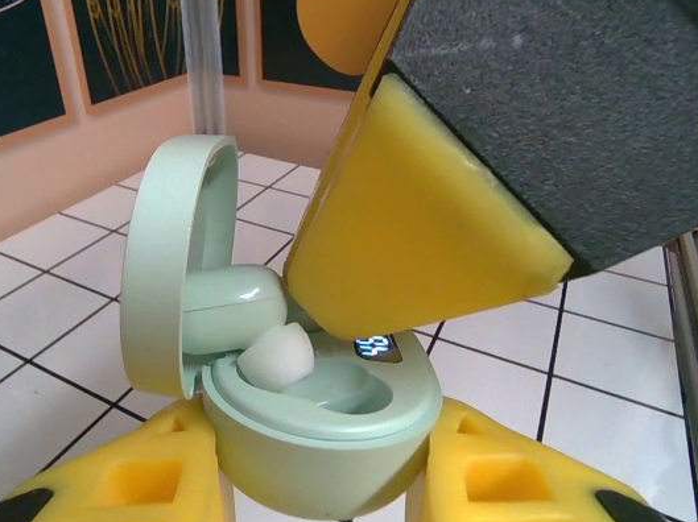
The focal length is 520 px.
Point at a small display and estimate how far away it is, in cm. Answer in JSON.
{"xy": [380, 347], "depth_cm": 9.8}
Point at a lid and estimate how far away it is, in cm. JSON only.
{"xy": [181, 233], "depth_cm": 7.8}
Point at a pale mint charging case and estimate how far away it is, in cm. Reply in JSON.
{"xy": [327, 448], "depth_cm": 7.4}
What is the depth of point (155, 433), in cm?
8.2
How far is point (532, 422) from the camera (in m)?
0.397
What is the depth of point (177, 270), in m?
0.076
